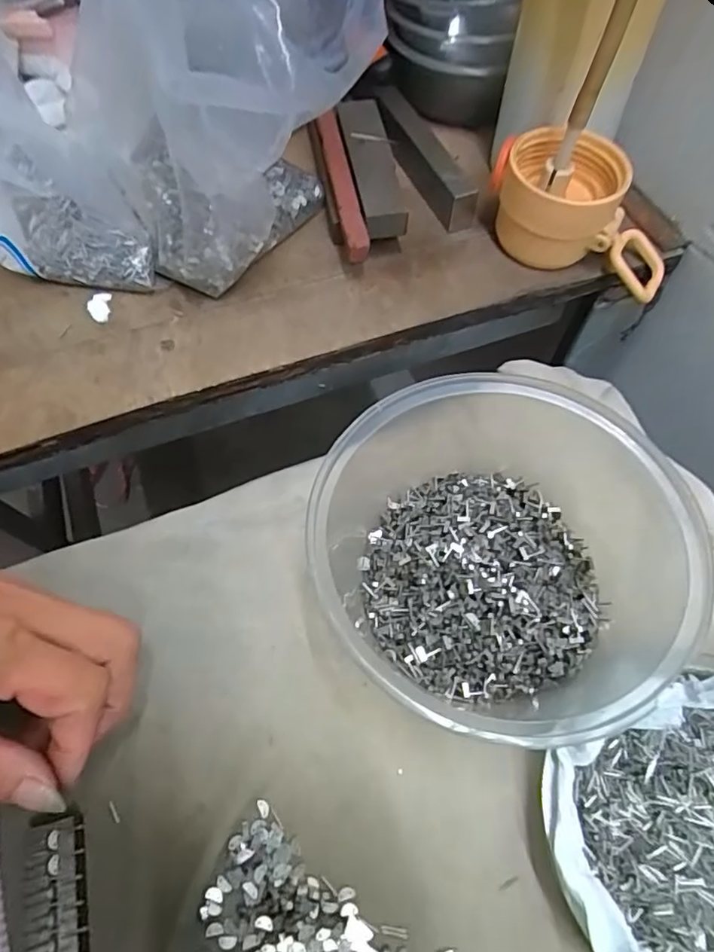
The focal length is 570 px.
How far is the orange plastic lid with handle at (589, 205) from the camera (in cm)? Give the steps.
Endpoints: (507, 139), (650, 300)
Actual span ≈ 12.0 cm
Span in pixels = √((650 − 507)² + (300 − 139)²) = 215 px
Distance from the camera = focal length × actual span / span in pixels = 570 × 12.0 / 215 = 31.8 cm
